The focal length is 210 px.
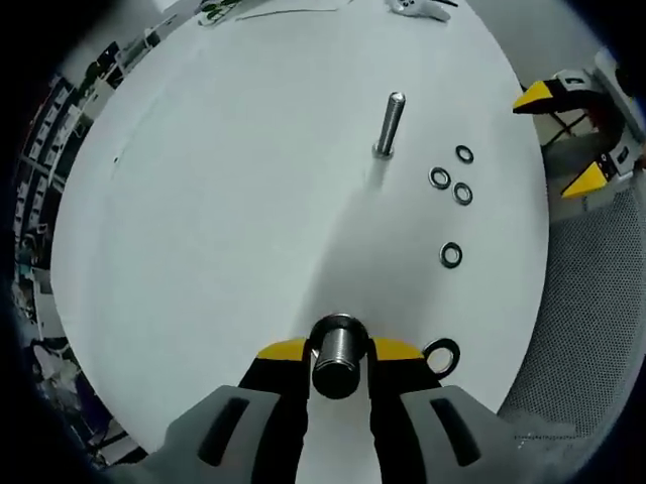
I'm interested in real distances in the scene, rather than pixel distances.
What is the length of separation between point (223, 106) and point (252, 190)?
0.13 m

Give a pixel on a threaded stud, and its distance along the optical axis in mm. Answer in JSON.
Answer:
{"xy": [338, 353], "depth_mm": 83}

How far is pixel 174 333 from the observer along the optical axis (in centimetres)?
14.1

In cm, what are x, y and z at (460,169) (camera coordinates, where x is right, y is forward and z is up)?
(10.7, 15.2, 6.4)

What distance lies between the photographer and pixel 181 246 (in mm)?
152

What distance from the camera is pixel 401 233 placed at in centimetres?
14.6

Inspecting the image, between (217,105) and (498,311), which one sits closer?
(498,311)

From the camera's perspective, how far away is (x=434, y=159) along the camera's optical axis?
154 millimetres

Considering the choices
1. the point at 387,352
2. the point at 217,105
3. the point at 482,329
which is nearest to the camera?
the point at 387,352

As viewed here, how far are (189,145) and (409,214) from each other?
226 millimetres

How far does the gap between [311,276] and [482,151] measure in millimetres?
193

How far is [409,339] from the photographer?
0.14 meters

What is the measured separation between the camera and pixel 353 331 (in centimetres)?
12.4

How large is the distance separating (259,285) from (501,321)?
197 millimetres

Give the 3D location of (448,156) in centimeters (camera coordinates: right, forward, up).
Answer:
(9.7, 15.4, 7.6)

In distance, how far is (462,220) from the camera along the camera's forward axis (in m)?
0.15

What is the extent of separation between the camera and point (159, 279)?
0.15 metres

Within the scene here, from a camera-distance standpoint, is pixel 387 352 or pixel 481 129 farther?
pixel 481 129
